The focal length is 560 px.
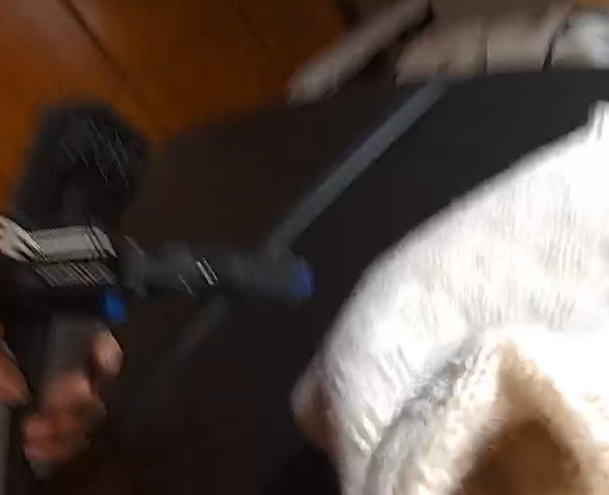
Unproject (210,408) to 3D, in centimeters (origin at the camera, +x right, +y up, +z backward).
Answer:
(-6.6, -10.8, -37.6)

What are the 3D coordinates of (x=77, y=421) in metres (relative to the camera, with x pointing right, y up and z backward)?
(-0.119, -0.082, -0.265)

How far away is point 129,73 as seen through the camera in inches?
53.31

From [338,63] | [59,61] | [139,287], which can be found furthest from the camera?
[59,61]

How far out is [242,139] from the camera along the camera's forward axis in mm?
851

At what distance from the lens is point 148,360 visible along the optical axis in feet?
1.584

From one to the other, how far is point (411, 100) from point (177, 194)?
1.220 feet

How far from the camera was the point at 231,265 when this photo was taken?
0.740 feet

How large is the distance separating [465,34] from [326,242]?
0.679 metres

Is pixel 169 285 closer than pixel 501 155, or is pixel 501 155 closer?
pixel 169 285

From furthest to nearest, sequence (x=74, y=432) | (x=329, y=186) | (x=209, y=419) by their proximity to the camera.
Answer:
(x=329, y=186) > (x=209, y=419) > (x=74, y=432)

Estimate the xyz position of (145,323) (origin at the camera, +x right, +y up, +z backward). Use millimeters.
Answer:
(-157, -69, -542)

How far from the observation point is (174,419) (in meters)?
0.392

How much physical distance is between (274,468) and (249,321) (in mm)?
152

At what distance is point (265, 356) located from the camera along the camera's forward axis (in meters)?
0.386

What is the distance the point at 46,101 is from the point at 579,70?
117.4cm

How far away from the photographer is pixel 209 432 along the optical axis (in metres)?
0.356

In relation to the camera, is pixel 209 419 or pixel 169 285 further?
pixel 209 419

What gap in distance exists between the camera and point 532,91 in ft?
1.599

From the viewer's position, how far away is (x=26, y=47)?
3.914 feet

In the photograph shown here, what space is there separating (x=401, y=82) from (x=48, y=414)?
1.866 ft

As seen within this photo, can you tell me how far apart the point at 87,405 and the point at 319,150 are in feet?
1.409
